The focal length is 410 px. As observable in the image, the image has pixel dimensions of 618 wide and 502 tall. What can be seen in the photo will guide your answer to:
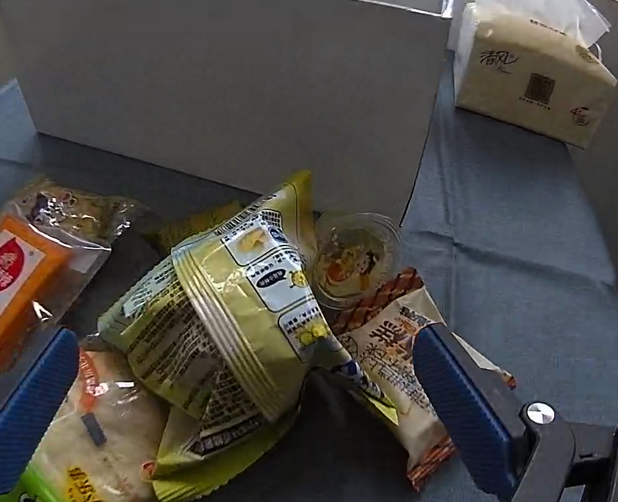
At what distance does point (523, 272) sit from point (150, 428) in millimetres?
201

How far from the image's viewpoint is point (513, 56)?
0.261 m

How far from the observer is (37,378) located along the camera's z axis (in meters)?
0.077

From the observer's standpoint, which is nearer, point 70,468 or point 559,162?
point 70,468

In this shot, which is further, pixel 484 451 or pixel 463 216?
pixel 463 216

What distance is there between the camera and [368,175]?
0.195 meters

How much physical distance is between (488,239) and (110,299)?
207mm

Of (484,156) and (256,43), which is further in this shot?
(484,156)

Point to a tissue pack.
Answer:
(533, 72)

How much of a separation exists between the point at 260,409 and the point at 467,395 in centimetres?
5.8

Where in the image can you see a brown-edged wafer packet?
(407,368)

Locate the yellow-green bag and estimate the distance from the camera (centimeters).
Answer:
(229, 315), 11.0 centimeters

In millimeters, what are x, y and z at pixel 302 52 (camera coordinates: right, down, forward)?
(-1, -82, 156)

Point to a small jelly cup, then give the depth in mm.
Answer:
(355, 257), 175 mm

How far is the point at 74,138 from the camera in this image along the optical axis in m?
0.250

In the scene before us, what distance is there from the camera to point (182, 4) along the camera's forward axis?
15.1 centimetres

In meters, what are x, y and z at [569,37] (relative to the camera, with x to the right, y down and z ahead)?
(0.232, -0.169, 0.256)

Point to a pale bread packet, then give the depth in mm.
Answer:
(112, 435), 123 mm

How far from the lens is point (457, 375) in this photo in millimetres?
92

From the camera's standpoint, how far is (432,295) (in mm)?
195

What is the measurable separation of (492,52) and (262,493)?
0.317m

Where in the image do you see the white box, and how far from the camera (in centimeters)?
[223, 72], 17.4 centimeters

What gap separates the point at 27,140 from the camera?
0.254m
